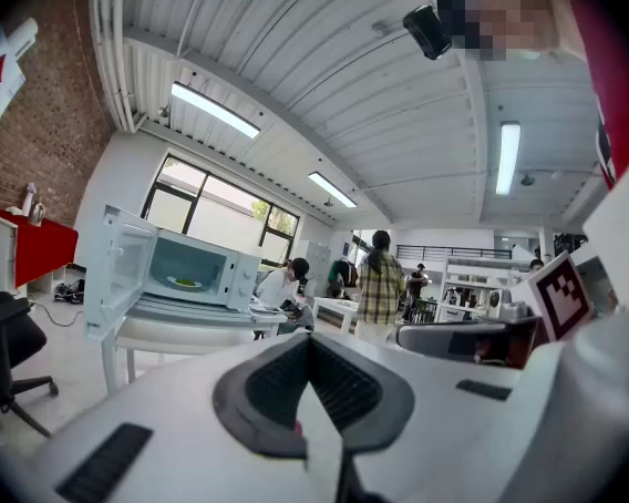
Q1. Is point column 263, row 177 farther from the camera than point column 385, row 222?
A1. no

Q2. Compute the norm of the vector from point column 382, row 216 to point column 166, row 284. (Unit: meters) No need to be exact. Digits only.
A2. 3.7

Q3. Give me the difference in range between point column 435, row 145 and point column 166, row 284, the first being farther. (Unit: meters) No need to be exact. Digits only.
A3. 1.1

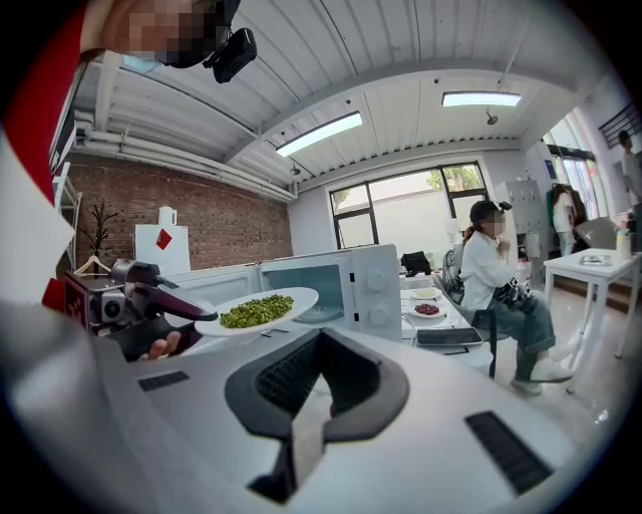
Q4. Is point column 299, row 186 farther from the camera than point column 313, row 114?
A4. yes

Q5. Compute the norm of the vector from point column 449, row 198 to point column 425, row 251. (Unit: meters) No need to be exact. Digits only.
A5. 1.1

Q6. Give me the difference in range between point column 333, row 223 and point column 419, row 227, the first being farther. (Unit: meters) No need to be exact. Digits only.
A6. 0.7

